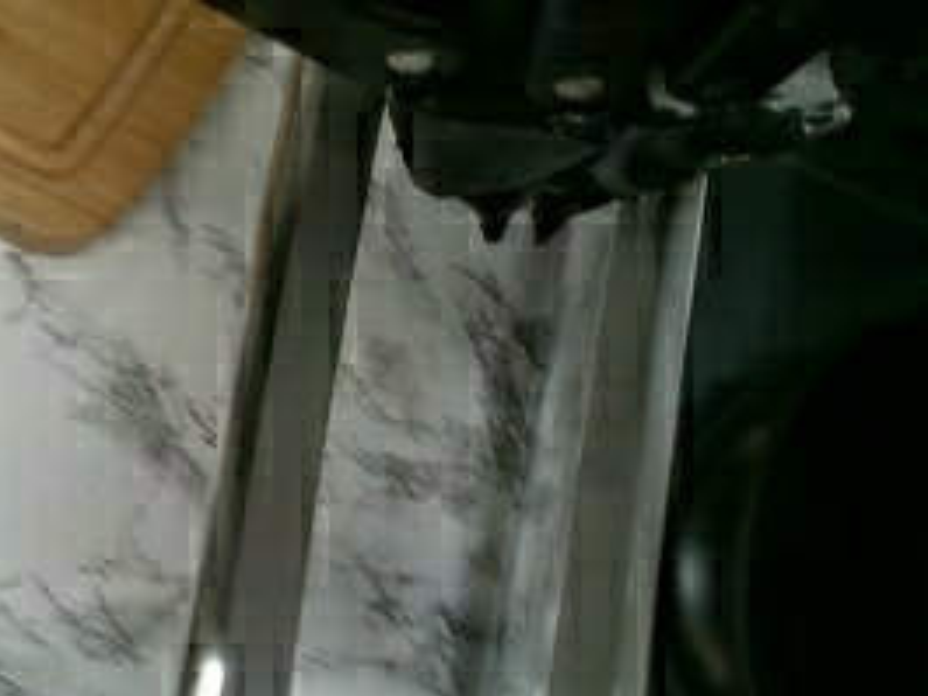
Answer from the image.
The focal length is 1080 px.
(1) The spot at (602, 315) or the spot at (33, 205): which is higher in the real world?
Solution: The spot at (602, 315).
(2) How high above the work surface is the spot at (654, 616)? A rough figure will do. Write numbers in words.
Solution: Five centimetres.
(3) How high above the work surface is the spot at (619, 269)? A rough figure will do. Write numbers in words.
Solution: Five centimetres.
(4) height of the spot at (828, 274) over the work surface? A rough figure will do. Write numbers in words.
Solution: Three centimetres.
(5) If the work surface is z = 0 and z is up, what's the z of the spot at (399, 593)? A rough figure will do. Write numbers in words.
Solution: Zero centimetres.
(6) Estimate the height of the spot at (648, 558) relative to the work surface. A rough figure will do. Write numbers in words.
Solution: Five centimetres.
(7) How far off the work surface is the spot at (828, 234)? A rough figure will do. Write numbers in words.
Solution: Three centimetres.
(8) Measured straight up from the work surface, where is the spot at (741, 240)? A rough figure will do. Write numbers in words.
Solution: Three centimetres.
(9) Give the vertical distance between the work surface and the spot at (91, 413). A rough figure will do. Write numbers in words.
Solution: Zero centimetres.
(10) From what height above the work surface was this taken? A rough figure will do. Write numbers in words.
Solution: Thirty-one centimetres.
